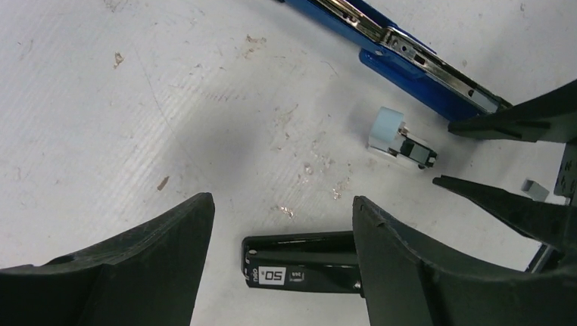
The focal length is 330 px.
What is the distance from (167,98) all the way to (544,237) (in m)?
0.248

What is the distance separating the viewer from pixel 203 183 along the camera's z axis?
252 millimetres

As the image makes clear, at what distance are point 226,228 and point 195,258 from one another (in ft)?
0.458

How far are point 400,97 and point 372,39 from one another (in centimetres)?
6.1

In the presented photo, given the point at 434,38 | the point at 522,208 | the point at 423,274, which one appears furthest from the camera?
the point at 434,38

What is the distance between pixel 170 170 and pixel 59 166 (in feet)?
0.243

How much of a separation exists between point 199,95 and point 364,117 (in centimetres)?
13.4

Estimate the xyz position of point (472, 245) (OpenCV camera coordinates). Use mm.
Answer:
(180, 81, 315)

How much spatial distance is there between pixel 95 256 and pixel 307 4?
21.3cm

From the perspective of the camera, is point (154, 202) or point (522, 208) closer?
point (522, 208)

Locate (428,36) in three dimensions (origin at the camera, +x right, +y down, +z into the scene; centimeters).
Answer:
(12.0, -10.8, 27.7)

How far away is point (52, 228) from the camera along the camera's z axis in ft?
0.765

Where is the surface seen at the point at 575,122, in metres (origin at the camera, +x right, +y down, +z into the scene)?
(0.165, -0.024, 0.183)

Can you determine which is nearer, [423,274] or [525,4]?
[423,274]

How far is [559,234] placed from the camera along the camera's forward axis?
0.516ft

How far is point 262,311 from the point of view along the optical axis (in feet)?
0.908

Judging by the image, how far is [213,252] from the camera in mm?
261

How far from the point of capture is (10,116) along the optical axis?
21.9cm

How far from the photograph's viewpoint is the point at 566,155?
22.2 centimetres

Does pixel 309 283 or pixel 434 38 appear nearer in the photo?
pixel 309 283

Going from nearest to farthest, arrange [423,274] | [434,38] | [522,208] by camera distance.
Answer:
[423,274], [522,208], [434,38]

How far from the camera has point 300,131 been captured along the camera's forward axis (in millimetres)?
264

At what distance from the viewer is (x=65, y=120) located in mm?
226
